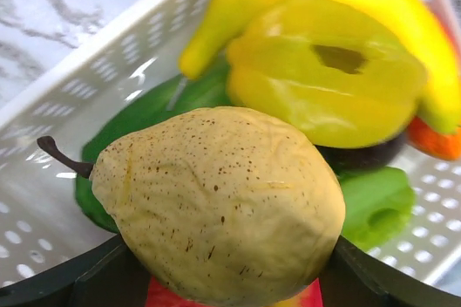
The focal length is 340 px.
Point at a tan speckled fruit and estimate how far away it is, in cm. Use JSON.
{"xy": [221, 196], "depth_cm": 9.4}
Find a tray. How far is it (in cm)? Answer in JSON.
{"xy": [28, 227], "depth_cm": 18.6}
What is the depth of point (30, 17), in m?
0.185
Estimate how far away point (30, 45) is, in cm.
18.8
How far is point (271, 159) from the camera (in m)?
0.100
